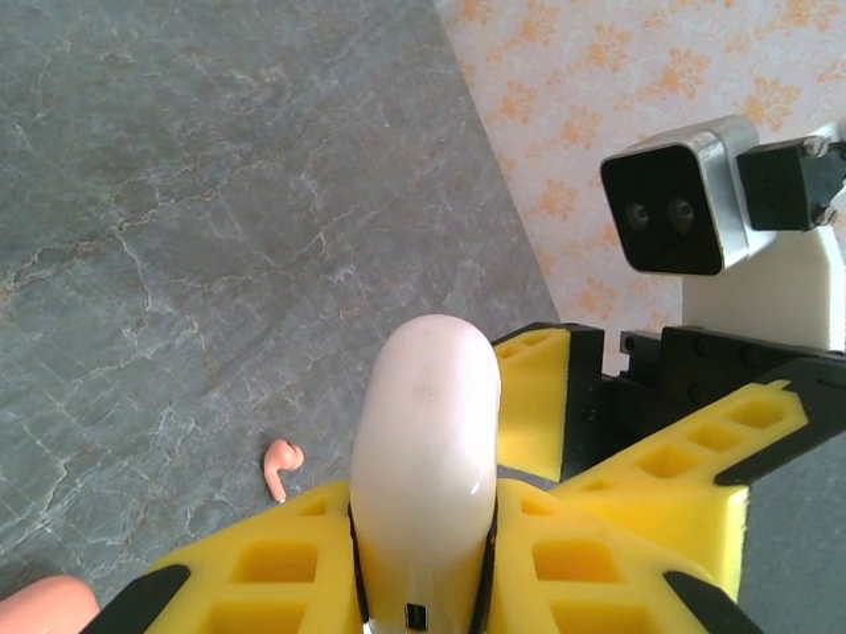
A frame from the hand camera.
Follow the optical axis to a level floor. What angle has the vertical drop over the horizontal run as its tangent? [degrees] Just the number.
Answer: 35
